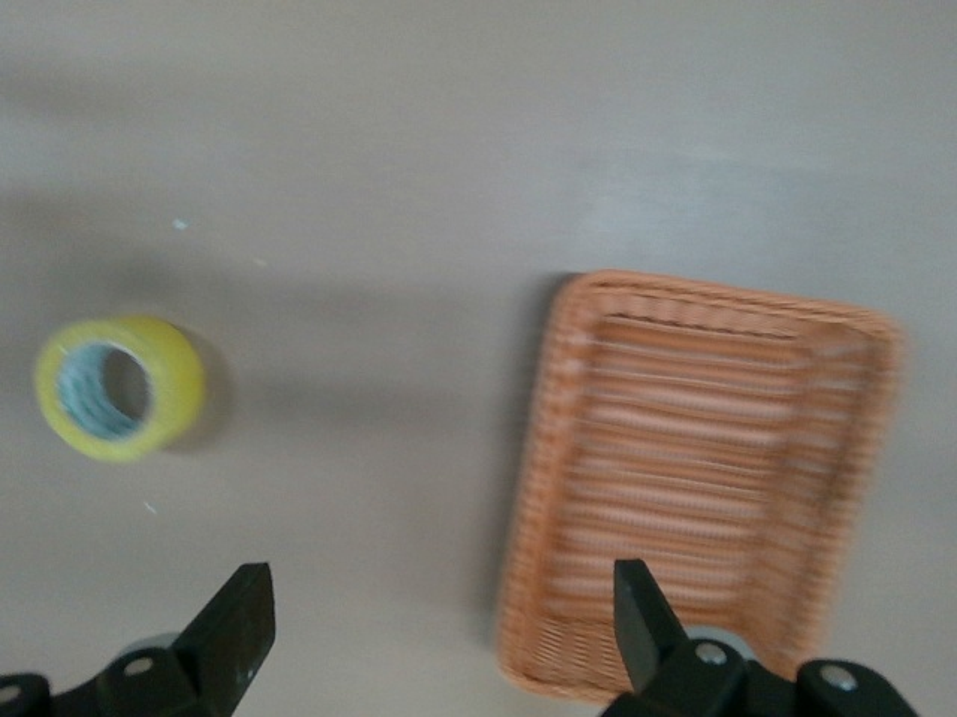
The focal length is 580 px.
Whether the tape at x=78, y=407 is to the gripper's right. Format: JSON
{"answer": false}

From the camera, how far is the tape at x=78, y=407? In inches, please. Format: JSON
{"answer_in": 17.9}

